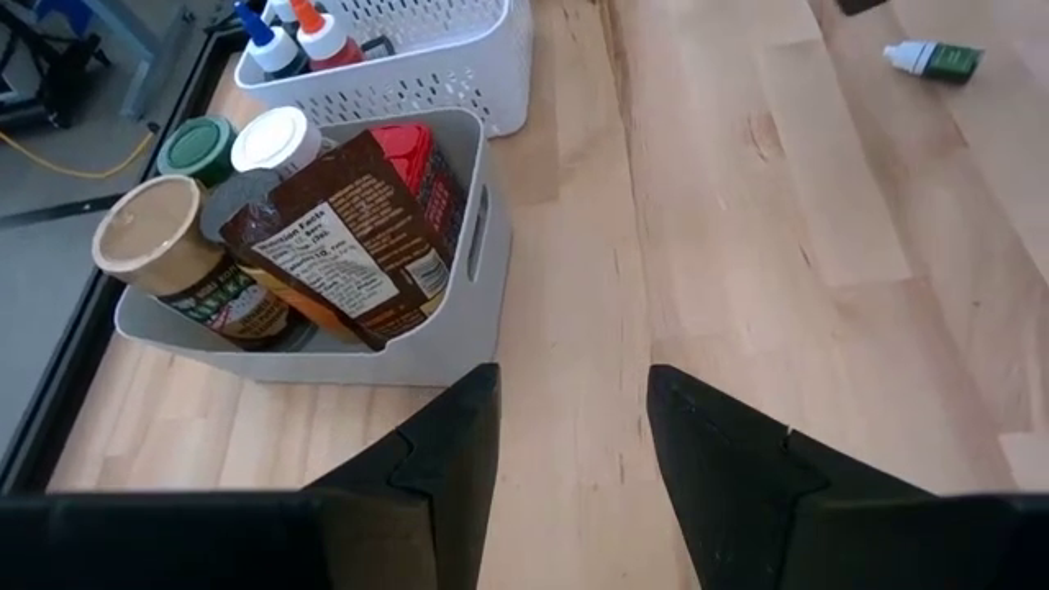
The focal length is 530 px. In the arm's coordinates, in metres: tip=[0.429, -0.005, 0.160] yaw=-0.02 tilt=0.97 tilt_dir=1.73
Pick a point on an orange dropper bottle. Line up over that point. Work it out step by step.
Orange dropper bottle: at (333, 49)
Going straight down, the gripper lands at: (644, 537)
Offset right in the picture ≈ -0.153 m
Offset up in the picture ≈ 0.276 m
Picture right, in the arm's axes = (cos(yaw), sin(yaw)) = (cos(-0.02), sin(-0.02)) = (1.000, -0.020)
Picture up, in the arm's axes = (-sin(yaw), cos(yaw)) = (0.020, 1.000)
Move = offset right × picture right + offset up × picture up = -0.153 × (1.000, -0.020) + 0.276 × (0.020, 1.000) = (-0.147, 0.279) m
Goal = tip + move = (0.429, -0.005) + (-0.147, 0.279) = (0.282, 0.274) m
Length of the move = √((-0.147)² + 0.279²) = 0.315 m
Lined up before the move (within 0.02 m)? 0.315 ≥ 0.02, so no
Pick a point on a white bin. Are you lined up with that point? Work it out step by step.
White bin: at (423, 359)
Going straight down, the gripper lands at: (644, 537)
Offset right in the picture ≈ -0.092 m
Offset up in the picture ≈ 0.074 m
Picture right, in the arm's axes = (cos(yaw), sin(yaw)) = (cos(-0.02), sin(-0.02)) = (1.000, -0.020)
Picture up, in the arm's axes = (-sin(yaw), cos(yaw)) = (0.020, 1.000)
Move = offset right × picture right + offset up × picture up = -0.092 × (1.000, -0.020) + 0.074 × (0.020, 1.000) = (-0.091, 0.076) m
Goal = tip + move = (0.429, -0.005) + (-0.091, 0.076) = (0.338, 0.071) m
Length of the move = √((-0.091)² + 0.076²) = 0.119 m
Lined up (within 0.02 m)? 0.119 ≥ 0.02, so no
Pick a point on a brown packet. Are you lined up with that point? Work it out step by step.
Brown packet: at (336, 235)
Going straight down, the gripper lands at: (644, 537)
Offset right in the picture ≈ -0.118 m
Offset up in the picture ≈ 0.119 m
Picture right, in the arm's axes = (cos(yaw), sin(yaw)) = (cos(-0.02), sin(-0.02)) = (1.000, -0.020)
Picture up, in the arm's axes = (-sin(yaw), cos(yaw)) = (0.020, 1.000)
Move = offset right × picture right + offset up × picture up = -0.118 × (1.000, -0.020) + 0.119 × (0.020, 1.000) = (-0.116, 0.121) m
Goal = tip + move = (0.429, -0.005) + (-0.116, 0.121) = (0.313, 0.116) m
Length of the move = √((-0.116)² + 0.121²) = 0.168 m
Lined up (within 0.02 m)? 0.168 ≥ 0.02, so no
